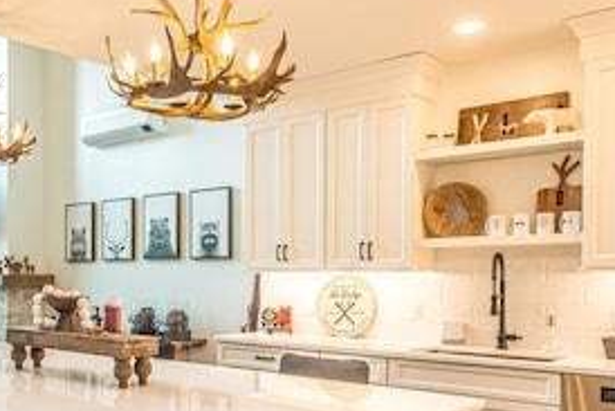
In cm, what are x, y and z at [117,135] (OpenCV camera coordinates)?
(-181, -66, 631)

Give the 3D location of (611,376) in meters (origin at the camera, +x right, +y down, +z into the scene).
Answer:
(1.45, 0.85, 3.59)

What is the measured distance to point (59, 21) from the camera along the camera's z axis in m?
3.79

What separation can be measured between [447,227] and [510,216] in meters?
0.39

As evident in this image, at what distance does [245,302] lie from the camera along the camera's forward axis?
5531 millimetres

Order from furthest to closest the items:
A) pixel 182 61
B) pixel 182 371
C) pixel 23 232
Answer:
pixel 23 232
pixel 182 371
pixel 182 61

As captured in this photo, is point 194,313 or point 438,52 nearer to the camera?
point 438,52

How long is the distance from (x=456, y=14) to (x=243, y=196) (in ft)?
7.24

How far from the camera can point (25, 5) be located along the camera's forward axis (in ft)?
11.6

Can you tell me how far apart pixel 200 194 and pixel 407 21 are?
2.47m

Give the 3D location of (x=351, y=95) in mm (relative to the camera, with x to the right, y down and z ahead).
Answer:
(259, -735, 4856)

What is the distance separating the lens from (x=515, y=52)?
4.68m

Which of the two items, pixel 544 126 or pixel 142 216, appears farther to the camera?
pixel 142 216

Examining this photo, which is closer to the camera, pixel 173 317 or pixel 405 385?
pixel 405 385

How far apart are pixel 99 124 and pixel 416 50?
3222 mm

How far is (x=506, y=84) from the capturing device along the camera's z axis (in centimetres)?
471

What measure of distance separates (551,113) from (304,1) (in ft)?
5.34

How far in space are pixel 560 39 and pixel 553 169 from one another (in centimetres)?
77

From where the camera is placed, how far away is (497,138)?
4618 millimetres

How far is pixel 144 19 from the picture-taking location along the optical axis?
3.82 metres

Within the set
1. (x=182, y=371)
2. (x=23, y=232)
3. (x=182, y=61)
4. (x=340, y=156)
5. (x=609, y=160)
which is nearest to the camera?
(x=182, y=61)

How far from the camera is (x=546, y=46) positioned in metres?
4.57

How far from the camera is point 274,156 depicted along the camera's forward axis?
512 centimetres
